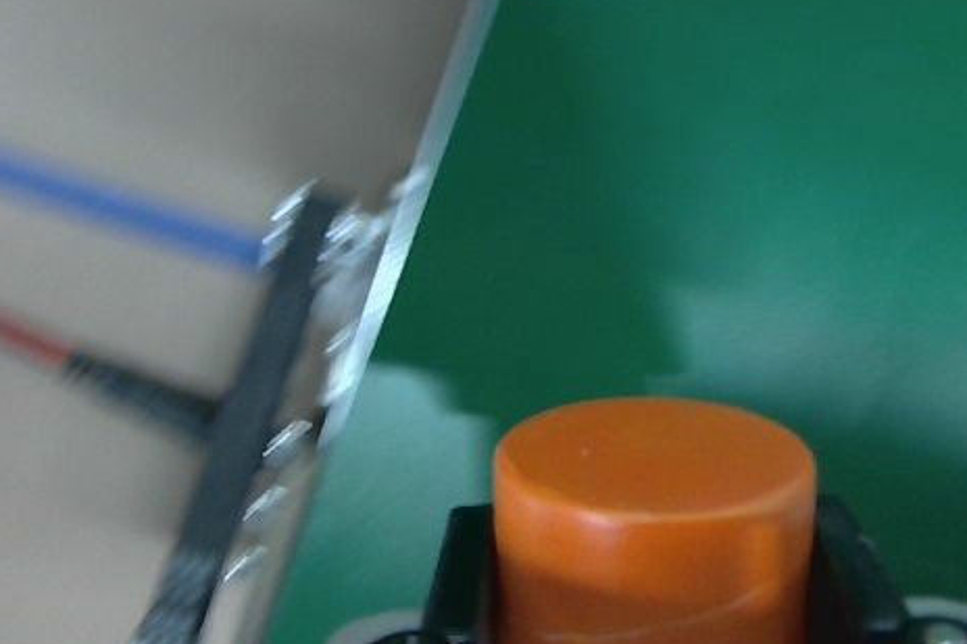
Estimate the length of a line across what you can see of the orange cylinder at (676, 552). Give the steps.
Actual span ≈ 4.2 cm
Endpoints: (499, 552), (809, 552)
Apparent span = 809 - 499 = 310 px
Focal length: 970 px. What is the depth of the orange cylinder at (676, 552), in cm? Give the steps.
Distance from the camera = focal length * actual span / apparent span = 970 * 4.2 / 310 = 13.1 cm
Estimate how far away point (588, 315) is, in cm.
19.5
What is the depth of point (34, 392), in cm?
25.9
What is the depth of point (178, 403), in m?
0.26
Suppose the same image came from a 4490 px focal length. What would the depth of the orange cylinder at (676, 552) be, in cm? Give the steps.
Distance from the camera = focal length * actual span / apparent span = 4490 * 4.2 / 310 = 60.8 cm
